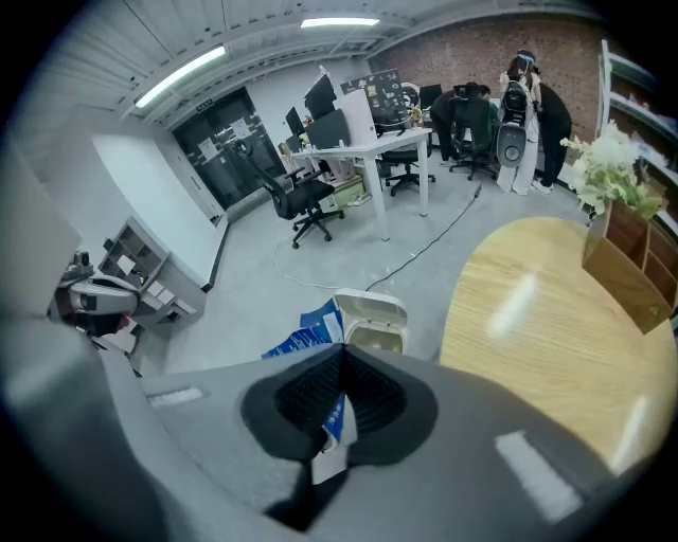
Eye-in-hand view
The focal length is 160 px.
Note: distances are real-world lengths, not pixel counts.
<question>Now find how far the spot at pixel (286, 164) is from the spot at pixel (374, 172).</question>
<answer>3.43 m.</answer>
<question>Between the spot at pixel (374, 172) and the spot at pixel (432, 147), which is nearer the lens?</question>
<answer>The spot at pixel (374, 172).</answer>
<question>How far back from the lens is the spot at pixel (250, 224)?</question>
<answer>2.75 m.</answer>
